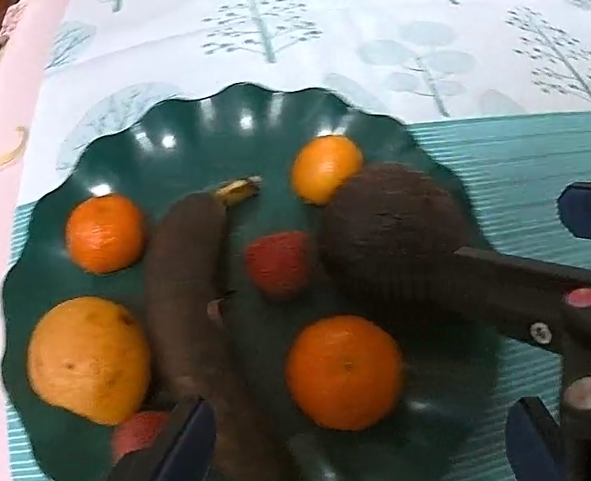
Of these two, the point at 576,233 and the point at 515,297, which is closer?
the point at 515,297

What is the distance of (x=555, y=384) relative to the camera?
0.20m

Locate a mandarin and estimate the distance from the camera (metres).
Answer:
[344,373], 0.174 metres

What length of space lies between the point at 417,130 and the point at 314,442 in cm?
18.8

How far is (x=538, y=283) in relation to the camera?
0.09 m

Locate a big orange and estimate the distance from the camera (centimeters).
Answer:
(90, 349), 17.3 centimeters

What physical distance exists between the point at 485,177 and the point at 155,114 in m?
0.19

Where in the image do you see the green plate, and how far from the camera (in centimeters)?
(232, 116), 27.0 centimeters

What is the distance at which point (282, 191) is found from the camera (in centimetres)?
25.4

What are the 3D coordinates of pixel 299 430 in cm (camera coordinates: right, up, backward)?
(0.0, -8.0, -19.5)

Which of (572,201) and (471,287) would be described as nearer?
(471,287)

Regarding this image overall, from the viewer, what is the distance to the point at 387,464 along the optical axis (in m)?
0.18

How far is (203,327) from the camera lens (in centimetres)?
18.8

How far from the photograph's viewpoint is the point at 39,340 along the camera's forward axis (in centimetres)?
17.4

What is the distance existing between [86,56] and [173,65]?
0.08 meters

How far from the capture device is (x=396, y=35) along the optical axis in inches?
13.00

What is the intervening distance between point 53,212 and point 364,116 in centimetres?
17.4

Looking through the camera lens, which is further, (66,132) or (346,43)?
(346,43)

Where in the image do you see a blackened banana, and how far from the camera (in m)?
(200, 329), 0.187 m

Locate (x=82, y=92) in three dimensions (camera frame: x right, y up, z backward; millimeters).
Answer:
(-156, 108, -319)

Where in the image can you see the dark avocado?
(386, 238)

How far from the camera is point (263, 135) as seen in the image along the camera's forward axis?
0.878 ft
